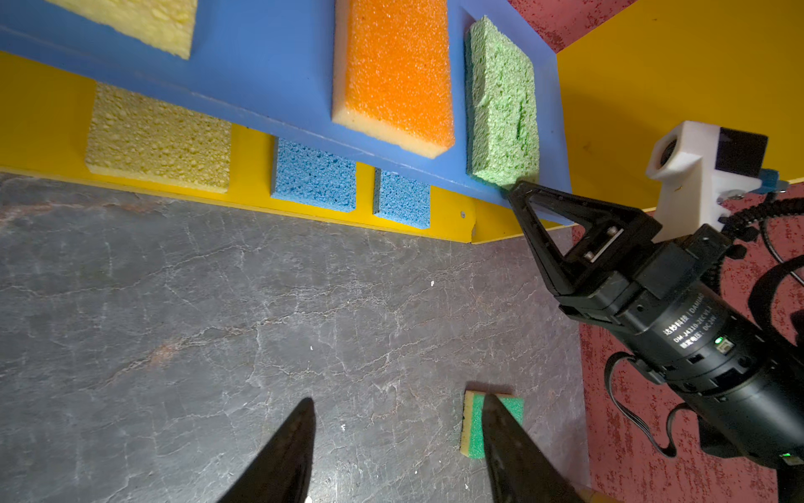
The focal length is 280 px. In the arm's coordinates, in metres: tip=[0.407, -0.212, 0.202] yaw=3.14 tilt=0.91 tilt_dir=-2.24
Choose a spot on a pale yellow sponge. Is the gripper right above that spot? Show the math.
Pale yellow sponge: at (152, 140)
Spot straight below the gripper: (261, 351)
Offset right in the image ≈ -0.088 m
Offset up in the image ≈ 0.137 m
Image right, in the arm's axes = (cos(yaw), sin(yaw)) = (cos(3.14), sin(3.14)) = (-1.000, 0.002)
Image up, in the arm's axes = (-sin(yaw), cos(yaw)) = (-0.002, -1.000)
Move = offset right * image right + offset up * image up = -0.088 * (-1.000, 0.002) + 0.137 * (-0.002, -1.000) = (0.088, -0.137) m
New position = tip + move = (0.407, -0.212) + (0.088, -0.137) = (0.495, -0.349) m
Distance to move = sqrt(0.088^2 + (-0.137)^2) = 0.163 m
Lined up (within 0.02 m)? 0.163 >= 0.02, so no
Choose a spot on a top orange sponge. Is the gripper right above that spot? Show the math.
Top orange sponge: at (392, 86)
Spot straight below the gripper: (261, 351)
Offset right in the image ≈ 0.012 m
Offset up in the image ≈ 0.136 m
Image right, in the arm's axes = (cos(yaw), sin(yaw)) = (cos(3.14), sin(3.14)) = (-1.000, 0.002)
Image up, in the arm's axes = (-sin(yaw), cos(yaw)) = (-0.002, -1.000)
Move = offset right * image right + offset up * image up = 0.012 * (-1.000, 0.002) + 0.136 * (-0.002, -1.000) = (-0.012, -0.136) m
New position = tip + move = (0.407, -0.212) + (-0.012, -0.136) = (0.395, -0.348) m
Distance to move = sqrt((-0.012)^2 + (-0.136)^2) = 0.137 m
Lined up (within 0.02 m)? 0.137 >= 0.02, so no
